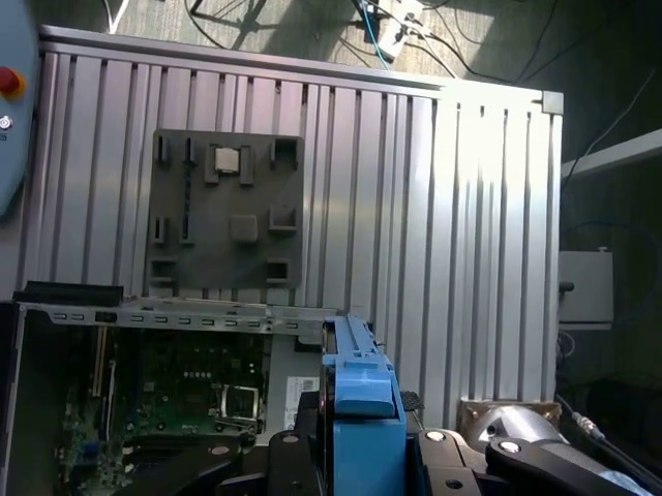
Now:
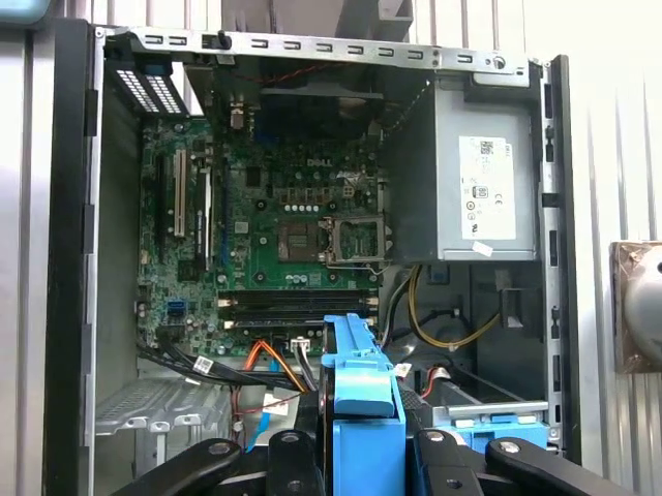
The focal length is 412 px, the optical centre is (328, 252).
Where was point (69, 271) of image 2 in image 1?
out of view
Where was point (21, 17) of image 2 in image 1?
out of view
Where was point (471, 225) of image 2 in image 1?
hidden
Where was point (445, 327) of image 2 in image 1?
hidden
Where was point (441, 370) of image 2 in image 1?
out of view
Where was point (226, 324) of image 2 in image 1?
[127, 468]
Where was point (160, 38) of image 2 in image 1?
[65, 315]
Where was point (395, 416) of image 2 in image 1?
on the gripper
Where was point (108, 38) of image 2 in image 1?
[28, 312]
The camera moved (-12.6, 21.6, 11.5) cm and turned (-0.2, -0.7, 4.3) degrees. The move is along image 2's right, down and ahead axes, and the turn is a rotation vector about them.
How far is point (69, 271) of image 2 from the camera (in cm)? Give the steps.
In image 1: out of view, so can't triangulate
Estimated depth ≈ 25.1 cm
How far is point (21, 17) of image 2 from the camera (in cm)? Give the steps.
In image 1: out of view, so can't triangulate
Estimated depth ≈ 39.4 cm
